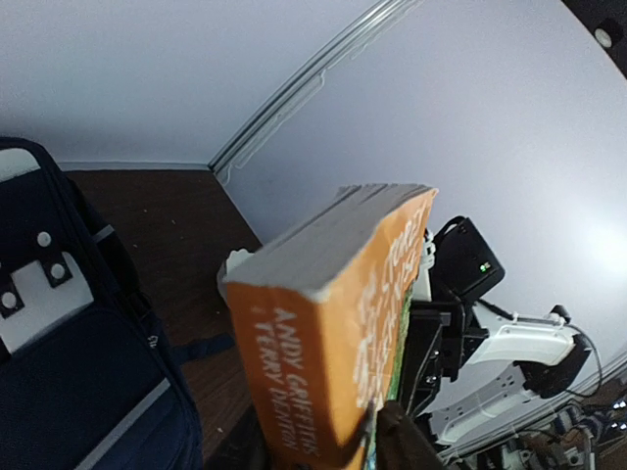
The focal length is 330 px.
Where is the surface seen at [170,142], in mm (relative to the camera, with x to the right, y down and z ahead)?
(-315, -214, 619)

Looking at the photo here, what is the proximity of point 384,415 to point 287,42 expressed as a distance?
2.256 feet

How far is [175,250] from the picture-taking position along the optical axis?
52.4cm

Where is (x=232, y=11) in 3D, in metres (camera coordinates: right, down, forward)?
(-0.142, -0.371, 0.421)

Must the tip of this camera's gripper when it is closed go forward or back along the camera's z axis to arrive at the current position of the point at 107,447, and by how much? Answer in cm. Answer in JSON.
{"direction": "forward", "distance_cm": 10.6}

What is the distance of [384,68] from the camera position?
67.2 cm

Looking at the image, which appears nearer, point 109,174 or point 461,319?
point 461,319

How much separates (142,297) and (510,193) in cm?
70.0

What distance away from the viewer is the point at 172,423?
0.27 meters

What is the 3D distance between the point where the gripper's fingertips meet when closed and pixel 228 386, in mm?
404

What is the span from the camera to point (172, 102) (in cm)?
51.9

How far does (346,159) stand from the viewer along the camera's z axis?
0.74m

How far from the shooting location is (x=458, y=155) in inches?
25.66

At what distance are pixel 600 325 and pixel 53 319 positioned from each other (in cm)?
98.3

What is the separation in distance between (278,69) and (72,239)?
0.56 metres

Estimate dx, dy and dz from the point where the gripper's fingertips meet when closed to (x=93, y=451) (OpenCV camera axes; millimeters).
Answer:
(-188, 116, 95)

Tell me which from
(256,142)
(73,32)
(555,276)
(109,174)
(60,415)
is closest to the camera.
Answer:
(60,415)

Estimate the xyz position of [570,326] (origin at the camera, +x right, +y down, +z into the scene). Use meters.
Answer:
(0.360, 0.118, 0.375)

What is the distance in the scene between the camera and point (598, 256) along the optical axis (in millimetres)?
567

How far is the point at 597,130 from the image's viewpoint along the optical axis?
0.52m

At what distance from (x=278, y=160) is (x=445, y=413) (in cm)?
67.5

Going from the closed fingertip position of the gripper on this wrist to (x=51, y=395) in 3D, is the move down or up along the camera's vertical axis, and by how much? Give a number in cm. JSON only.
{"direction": "down", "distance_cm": 7.0}

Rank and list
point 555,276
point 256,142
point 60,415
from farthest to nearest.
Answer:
point 256,142
point 555,276
point 60,415

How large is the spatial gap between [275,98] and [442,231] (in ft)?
1.97

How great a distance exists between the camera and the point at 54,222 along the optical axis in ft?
0.83

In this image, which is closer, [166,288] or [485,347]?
[485,347]
